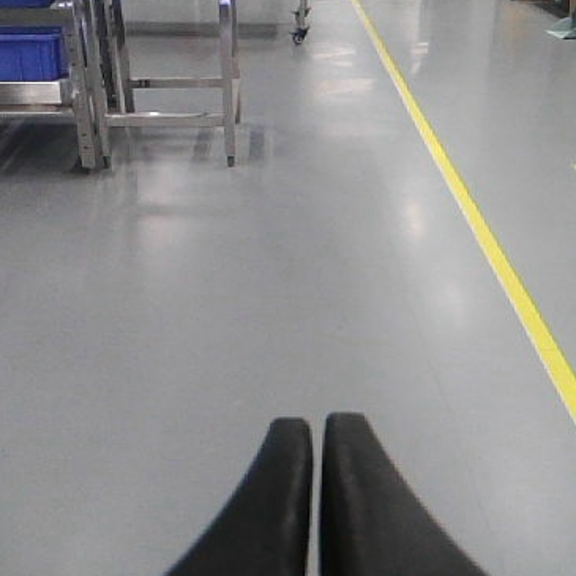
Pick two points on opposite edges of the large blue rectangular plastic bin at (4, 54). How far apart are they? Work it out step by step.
Real span ≈ 18.1 cm
Edge pixels: (4, 27), (4, 81)
Apparent span = 81 − 27 = 54 px
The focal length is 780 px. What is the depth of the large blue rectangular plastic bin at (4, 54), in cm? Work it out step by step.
Distance from the camera = focal length × real span ÷ apparent span = 780 × 18.1 ÷ 54 = 261.4 cm
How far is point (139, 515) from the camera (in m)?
1.360
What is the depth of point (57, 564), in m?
1.269
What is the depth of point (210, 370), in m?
1.751
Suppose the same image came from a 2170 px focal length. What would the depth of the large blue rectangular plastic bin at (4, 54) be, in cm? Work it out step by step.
Distance from the camera = focal length × real span ÷ apparent span = 2170 × 18.1 ÷ 54 = 727.4 cm
